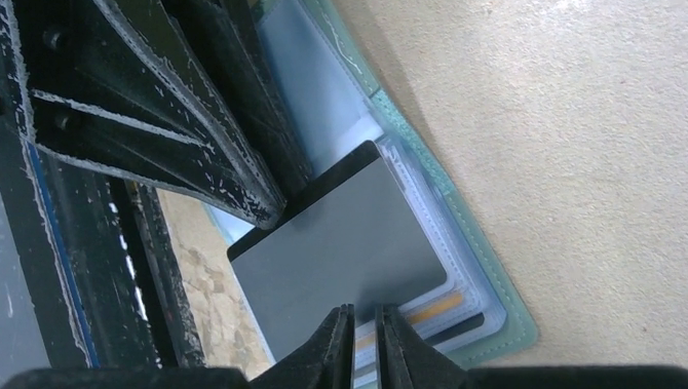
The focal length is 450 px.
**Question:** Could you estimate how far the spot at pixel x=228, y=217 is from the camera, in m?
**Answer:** Maybe 0.212 metres.

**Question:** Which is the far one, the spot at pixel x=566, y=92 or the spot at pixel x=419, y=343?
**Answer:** Probably the spot at pixel x=566, y=92.

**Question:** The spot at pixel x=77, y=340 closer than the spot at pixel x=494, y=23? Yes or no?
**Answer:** no

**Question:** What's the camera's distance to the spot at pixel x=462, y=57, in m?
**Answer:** That's 0.152 metres.

